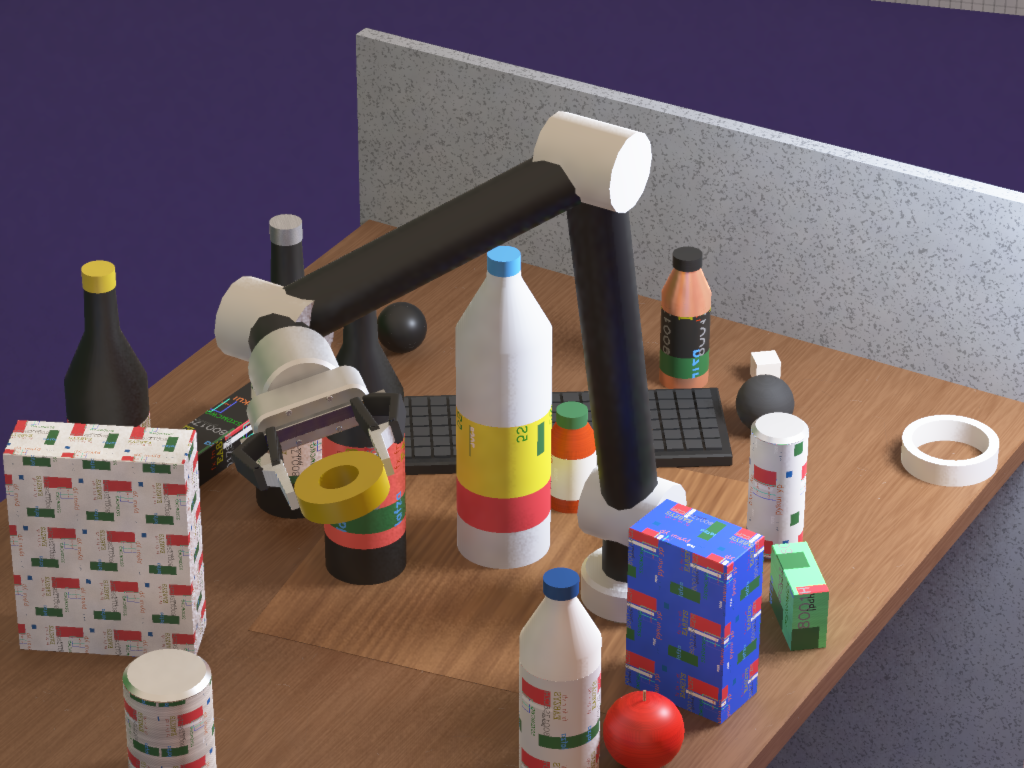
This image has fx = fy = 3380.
Along the camera's viewing axis, the bottle at (685,323) is 3.4 m out.
The z-distance from the camera to the point at (600,119) is 3.5 m.
Along the camera's viewing axis, the block at (765,363) is 3.4 m out.
In camera coordinates, the point at (597,713) has a depth of 2.8 m.
